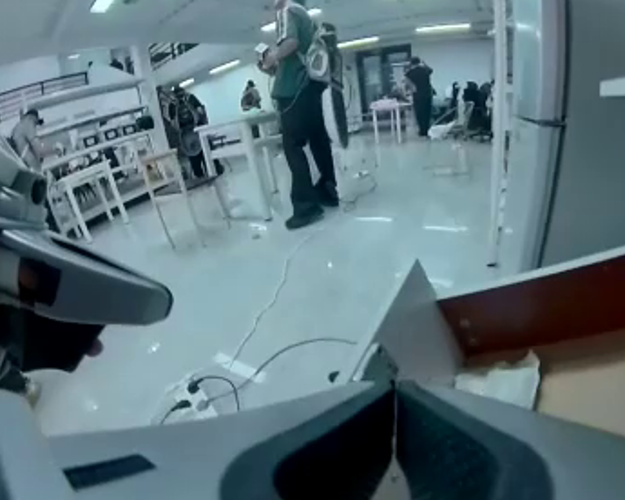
camera range to pixel (326, 225) = 190 cm.
camera depth of pixel (252, 151) = 196 cm.
pixel (515, 321) distance from viewpoint = 23 cm.
dist pixel (401, 216) to pixel (368, 281) = 77 cm.
depth reading for pixel (401, 216) = 180 cm.
